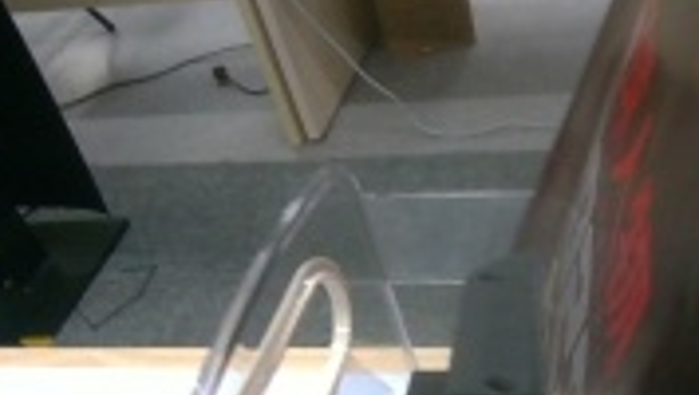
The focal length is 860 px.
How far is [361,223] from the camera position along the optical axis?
0.287 m

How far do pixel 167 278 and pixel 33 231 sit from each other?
0.939ft

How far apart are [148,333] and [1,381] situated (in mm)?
1004

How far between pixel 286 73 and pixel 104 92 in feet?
2.170

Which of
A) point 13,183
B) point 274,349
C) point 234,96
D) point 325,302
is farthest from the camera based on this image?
point 234,96

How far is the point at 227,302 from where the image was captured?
4.786 ft

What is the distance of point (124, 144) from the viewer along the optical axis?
1966mm

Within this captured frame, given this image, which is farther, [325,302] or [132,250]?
[132,250]

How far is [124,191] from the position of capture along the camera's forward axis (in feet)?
5.938

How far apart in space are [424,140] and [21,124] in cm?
68.0

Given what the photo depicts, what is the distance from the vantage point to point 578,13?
192.3 cm

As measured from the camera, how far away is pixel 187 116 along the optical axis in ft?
6.537

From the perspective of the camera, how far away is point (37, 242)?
1654 mm

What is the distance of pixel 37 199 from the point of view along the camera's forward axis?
159.7 cm

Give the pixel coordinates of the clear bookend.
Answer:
(282, 385)

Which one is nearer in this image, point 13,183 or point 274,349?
point 274,349

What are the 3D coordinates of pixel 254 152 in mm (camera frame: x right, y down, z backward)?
(-178, -87, -1802)

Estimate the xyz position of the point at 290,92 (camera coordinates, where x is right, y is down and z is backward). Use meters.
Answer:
(-0.103, -0.198, -1.721)
